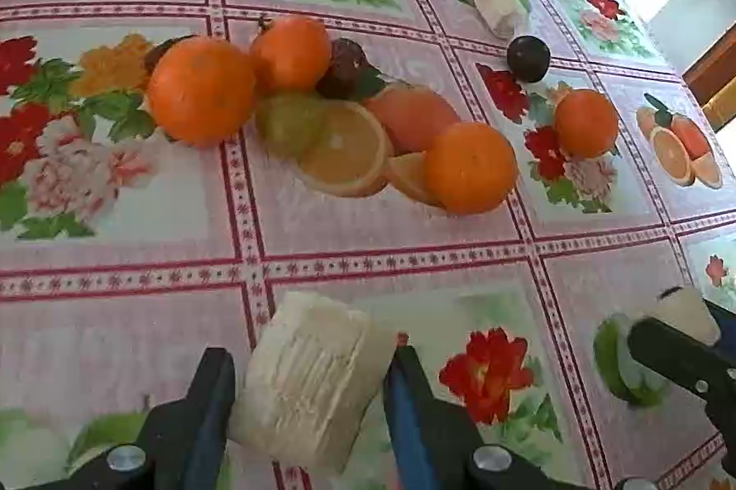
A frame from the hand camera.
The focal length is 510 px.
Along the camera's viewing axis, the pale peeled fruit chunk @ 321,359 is 10.4 centimeters out.
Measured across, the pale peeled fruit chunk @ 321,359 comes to 2.7 centimeters.
